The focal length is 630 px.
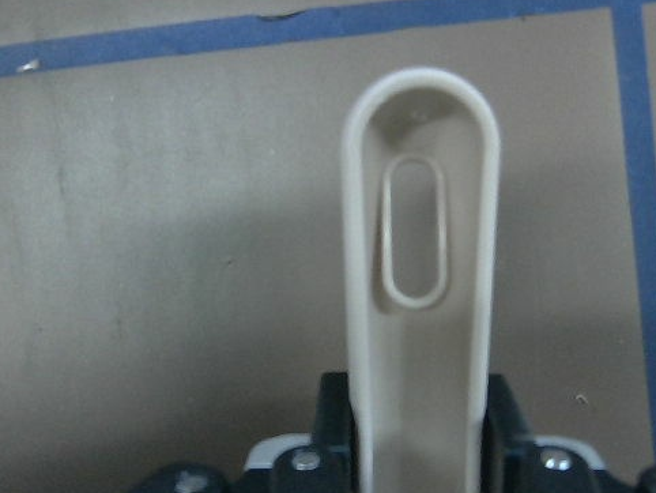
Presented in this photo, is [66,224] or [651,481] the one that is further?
[66,224]

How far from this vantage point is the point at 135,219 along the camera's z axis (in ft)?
0.702

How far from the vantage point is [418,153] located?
0.148 m

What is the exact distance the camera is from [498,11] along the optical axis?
0.671ft

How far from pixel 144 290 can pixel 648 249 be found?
167 mm

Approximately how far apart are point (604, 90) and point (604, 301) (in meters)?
0.069

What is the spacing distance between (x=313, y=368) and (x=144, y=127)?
0.320 feet

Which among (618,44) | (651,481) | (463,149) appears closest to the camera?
(651,481)

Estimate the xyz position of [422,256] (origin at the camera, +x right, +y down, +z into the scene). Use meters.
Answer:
(0.031, 0.003, 0.203)

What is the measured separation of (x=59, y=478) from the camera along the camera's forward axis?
8.47 inches

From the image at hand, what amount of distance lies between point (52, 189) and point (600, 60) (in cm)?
18.6

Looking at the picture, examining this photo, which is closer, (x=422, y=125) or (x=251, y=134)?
(x=422, y=125)

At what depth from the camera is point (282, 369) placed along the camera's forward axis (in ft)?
0.687

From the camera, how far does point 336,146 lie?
8.21 inches

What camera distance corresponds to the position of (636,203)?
0.658 feet

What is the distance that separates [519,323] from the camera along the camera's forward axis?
0.203m

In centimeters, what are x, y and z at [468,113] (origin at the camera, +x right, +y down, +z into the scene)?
(3.0, -2.9, 13.6)

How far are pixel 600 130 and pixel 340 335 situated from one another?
109 millimetres

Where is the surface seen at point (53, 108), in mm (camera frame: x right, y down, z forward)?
(-91, -46, 216)

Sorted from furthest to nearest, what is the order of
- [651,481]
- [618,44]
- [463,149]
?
1. [618,44]
2. [463,149]
3. [651,481]

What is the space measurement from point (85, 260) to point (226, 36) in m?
0.088

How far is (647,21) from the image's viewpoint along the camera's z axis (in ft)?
0.660

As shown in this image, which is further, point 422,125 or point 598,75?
point 598,75
